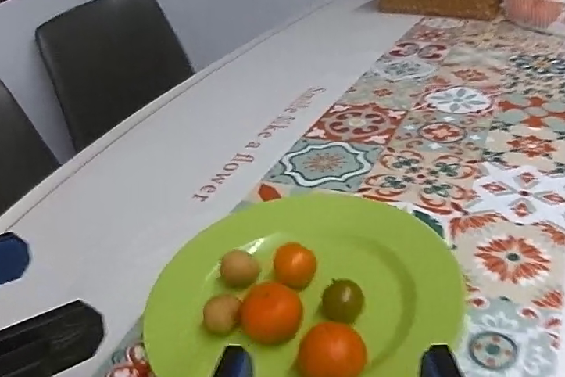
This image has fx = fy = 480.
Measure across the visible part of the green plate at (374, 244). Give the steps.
Real size ≈ 21.3 cm
Edge pixels: (147, 356), (462, 278)
Size in pixels = √((462 − 147)² + (356 − 278)²) = 325 px
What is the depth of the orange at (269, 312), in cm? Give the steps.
Real size ≈ 4.0 cm
Edge pixels: (239, 312), (302, 312)
Size in pixels = 302 − 239 = 63 px
Depth = focal length × real size ÷ size in pixels = 480 × 4.0 ÷ 63 = 30.5 cm
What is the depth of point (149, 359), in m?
0.282
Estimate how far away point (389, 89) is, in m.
0.621
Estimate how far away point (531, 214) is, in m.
0.390
